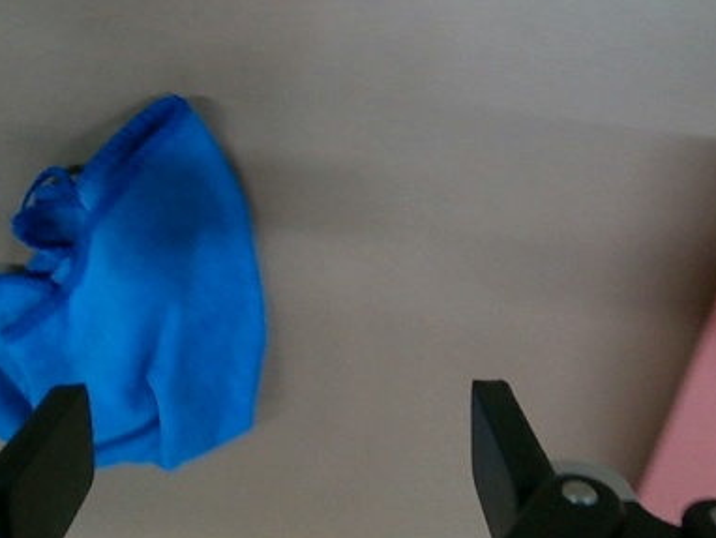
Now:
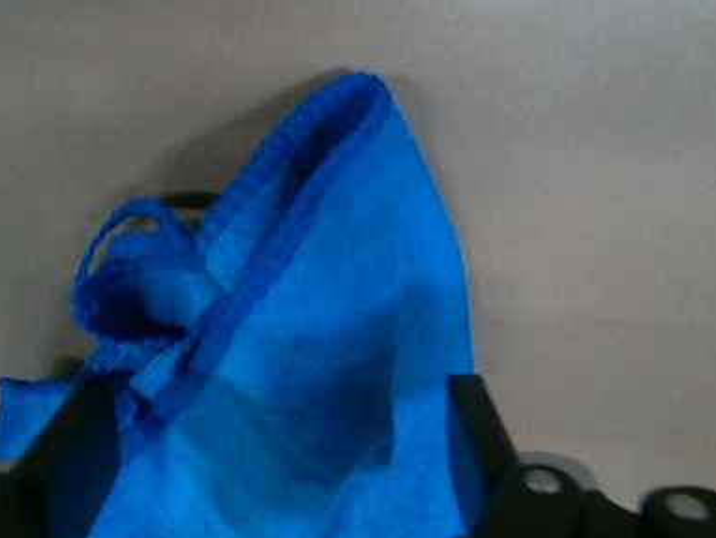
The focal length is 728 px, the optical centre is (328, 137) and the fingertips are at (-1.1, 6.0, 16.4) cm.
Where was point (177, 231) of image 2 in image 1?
[69, 184]
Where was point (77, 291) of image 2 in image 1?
[13, 215]
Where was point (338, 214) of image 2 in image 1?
[155, 173]
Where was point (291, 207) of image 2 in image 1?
[124, 168]
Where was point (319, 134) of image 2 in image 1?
[150, 129]
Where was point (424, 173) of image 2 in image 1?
[217, 151]
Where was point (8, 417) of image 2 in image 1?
out of view
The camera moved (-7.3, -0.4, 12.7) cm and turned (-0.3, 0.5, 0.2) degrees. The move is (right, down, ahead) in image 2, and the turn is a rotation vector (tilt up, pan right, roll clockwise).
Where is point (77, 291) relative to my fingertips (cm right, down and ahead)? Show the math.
In image 1: (13, 215)
Lens distortion: small
Without the rotation = (13, 215) rotated by (0.3, -0.5, -0.2) degrees = (6, 213)
Parallax in y = 213 - 291 = -78 px
Pixels from centre = 213 - 137 = 76 px
Depth = (focal length * move down - pixels from centre * move ahead) / parallax = (728 * (-0.4) - 76 * 12.7) / (-78) = (-291.2 - 965.2) / (-78) = -1256.4 / (-78) = 16.1 cm
Right of the camera = (x - centre x) * depth / focal length = (77 - 328) * 16.1 / 728 = -5.6 cm
Down from the camera = (y - centre y) * depth / focal length = (291 - 137) * 16.1 / 728 = 3.4 cm
Offset = (right, down, depth) - fingertips = (-5.6, 3.4, 16.1) - (-1.1, 6.0, 16.4) = (-4.5, -2.6, -0.3) cm
Between the fingers? no
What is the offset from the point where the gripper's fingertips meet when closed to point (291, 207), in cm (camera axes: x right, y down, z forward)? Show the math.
In image 1: (124, 168)
Lens distortion: small
Without the rotation = (124, 168) rotated by (0.3, -0.5, -0.2) degrees = (117, 165)
Parallax in x = 117 - 291 = -174 px
Pixels from centre = 117 - 328 = -211 px
Depth = (focal length * move right - pixels from centre * move ahead) / parallax = (728 * (-7.3) - (-211) * 12.7) / (-174) = (-5314.4 - (-2679.7)) / (-174) = -2634.7 / (-174) = 15.1 cm
Right of the camera = (x - centre x) * depth / focal length = (291 - 328) * 15.1 / 728 = -0.8 cm
Down from the camera = (y - centre y) * depth / focal length = (207 - 137) * 15.1 / 728 = 1.5 cm
Offset = (right, down, depth) - fingertips = (-0.8, 1.5, 15.1) - (-1.1, 6.0, 16.4) = (0.3, -4.5, -1.3) cm
Between the fingers? no
